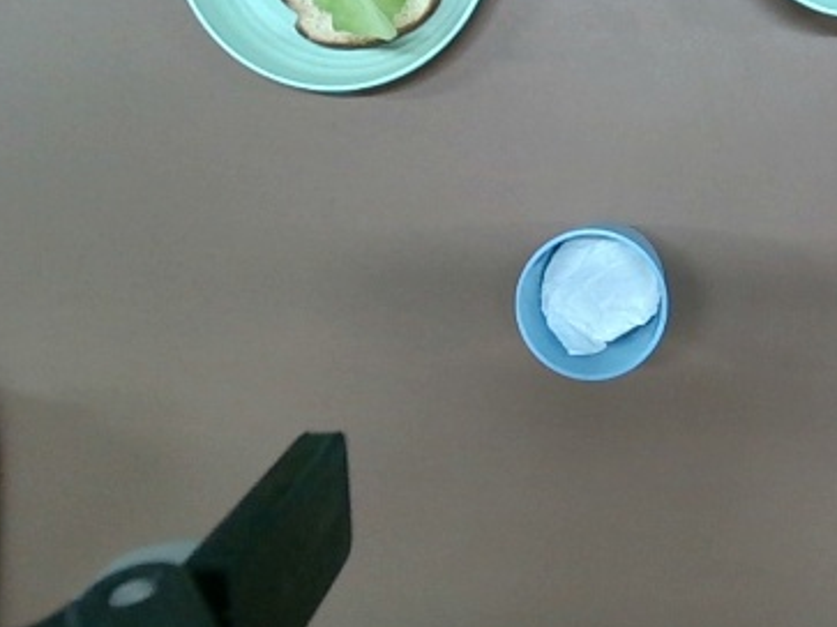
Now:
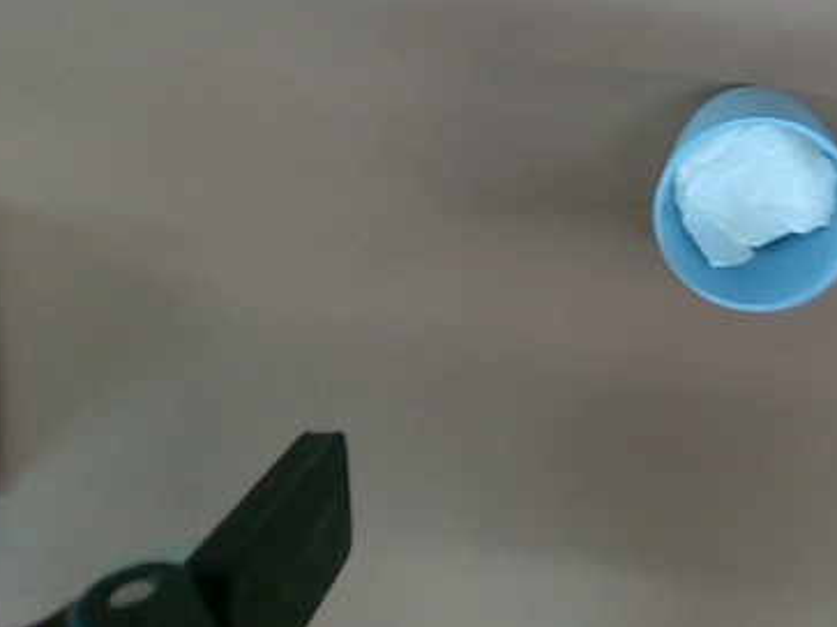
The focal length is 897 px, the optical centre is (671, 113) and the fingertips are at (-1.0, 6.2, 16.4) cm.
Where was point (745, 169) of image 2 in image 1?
[595, 280]
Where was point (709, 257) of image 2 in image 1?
[569, 348]
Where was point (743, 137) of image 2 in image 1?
[590, 256]
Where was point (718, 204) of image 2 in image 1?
[576, 309]
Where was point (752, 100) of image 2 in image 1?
[600, 232]
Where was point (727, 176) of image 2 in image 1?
[581, 287]
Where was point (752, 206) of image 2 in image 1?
[604, 309]
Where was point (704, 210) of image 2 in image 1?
[565, 314]
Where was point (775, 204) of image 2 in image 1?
[622, 305]
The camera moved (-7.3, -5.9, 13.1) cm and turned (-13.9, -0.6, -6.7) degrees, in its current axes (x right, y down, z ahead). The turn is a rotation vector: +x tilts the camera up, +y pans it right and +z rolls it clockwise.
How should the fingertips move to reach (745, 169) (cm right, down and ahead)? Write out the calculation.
Same point in image 1: (595, 280)
Lens distortion: small
With the camera's turn undone = (595, 280) rotated by (13.9, 0.6, 6.7) degrees = (599, 52)
Disparity in x = 599 - 745 = -146 px
Pixels from centre = 599 - 671 = -72 px
Depth = (focal length * move right - pixels from centre * move ahead) / disparity = (897 * (-7.3) - (-72) * 13.1) / (-146) = (-6548.1 - (-943.2)) / (-146) = -5604.9 / (-146) = 38.4 cm
Right of the camera = (x - centre x) * depth / focal length = (745 - 671) * 38.4 / 897 = 3.2 cm
Down from the camera = (y - centre y) * depth / focal length = (169 - 113) * 38.4 / 897 = 2.4 cm
From the fingertips = (right, down, depth) - fingertips = (3.2, 2.4, 38.4) - (-1.0, 6.2, 16.4) = (4.2, -3.8, 22.0) cm
Between the fingers? no
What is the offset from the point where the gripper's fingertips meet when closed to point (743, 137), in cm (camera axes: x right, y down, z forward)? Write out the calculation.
Same point in image 1: (590, 256)
Lens distortion: small
With the camera's turn undone = (590, 256) rotated by (13.9, 0.6, 6.7) degrees = (597, 28)
Disparity in x = 597 - 743 = -146 px
Pixels from centre = 597 - 671 = -74 px
Depth = (focal length * move right - pixels from centre * move ahead) / disparity = (897 * (-7.3) - (-74) * 13.1) / (-146) = (-6548.1 - (-969.4)) / (-146) = -5578.7 / (-146) = 38.2 cm
Right of the camera = (x - centre x) * depth / focal length = (743 - 671) * 38.2 / 897 = 3.1 cm
Down from the camera = (y - centre y) * depth / focal length = (137 - 113) * 38.2 / 897 = 1.0 cm
From the fingertips = (right, down, depth) - fingertips = (3.1, 1.0, 38.2) - (-1.0, 6.2, 16.4) = (4.1, -5.2, 21.8) cm
Between the fingers? no
